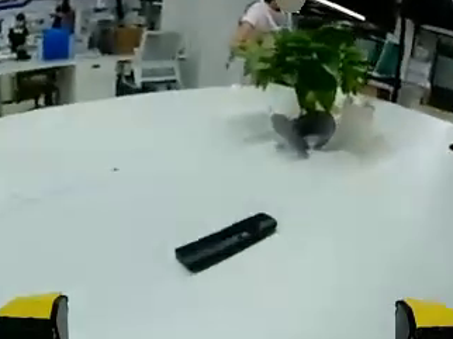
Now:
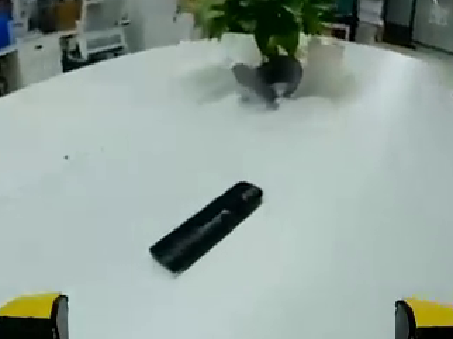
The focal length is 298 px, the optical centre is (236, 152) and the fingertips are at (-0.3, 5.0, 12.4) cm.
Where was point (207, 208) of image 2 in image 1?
[229, 227]
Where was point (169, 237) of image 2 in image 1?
[194, 244]
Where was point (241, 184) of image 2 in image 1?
[260, 215]
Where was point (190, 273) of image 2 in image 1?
[207, 275]
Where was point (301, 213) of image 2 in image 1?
[308, 243]
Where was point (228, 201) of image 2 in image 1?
[247, 226]
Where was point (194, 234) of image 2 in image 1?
[215, 245]
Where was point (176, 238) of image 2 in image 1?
[199, 246]
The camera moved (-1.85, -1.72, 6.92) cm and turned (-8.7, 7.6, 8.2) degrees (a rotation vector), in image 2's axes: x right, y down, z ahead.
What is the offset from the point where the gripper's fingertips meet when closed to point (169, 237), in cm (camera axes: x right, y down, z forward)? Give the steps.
In image 1: (194, 244)
Lens distortion: small
Without the rotation = (194, 244) rotated by (8.7, -7.6, -8.2) degrees = (165, 206)
Shift in y = 206 − 237 = -31 px
Pixels from centre = 206 − 152 = 54 px
Depth = (focal length × move down − pixels from centre × move ahead) / shift = (298 × (-1.72) − 54 × 6.92) / (-31) = (-512.56 − 373.68) / (-31) = -886.24 / (-31) = 28.6 cm
Right of the camera ≈ -6.7 cm
Down from the camera ≈ 8.5 cm
Offset = (right, down, depth) − fingertips = (-6.7, 8.5, 28.6) − (-0.3, 5.0, 12.4) = (-6.4, 3.5, 16.2) cm
Between the fingers? no
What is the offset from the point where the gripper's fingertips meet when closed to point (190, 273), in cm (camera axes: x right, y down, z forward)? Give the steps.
In image 1: (207, 275)
Lens distortion: small
Without the rotation = (207, 275) rotated by (8.7, -7.6, -8.2) degrees = (183, 232)
Shift in y = 232 − 273 = -41 px
Pixels from centre = 232 − 152 = 80 px
Depth = (focal length × move down − pixels from centre × move ahead) / shift = (298 × (-1.72) − 80 × 6.92) / (-41) = (-512.56 − 553.6) / (-41) = -1066.16 / (-41) = 26.0 cm
Right of the camera ≈ -4.3 cm
Down from the camera ≈ 11.3 cm
Offset = (right, down, depth) − fingertips = (-4.3, 11.3, 26.0) − (-0.3, 5.0, 12.4) = (-4.0, 6.3, 13.6) cm
Between the fingers? no
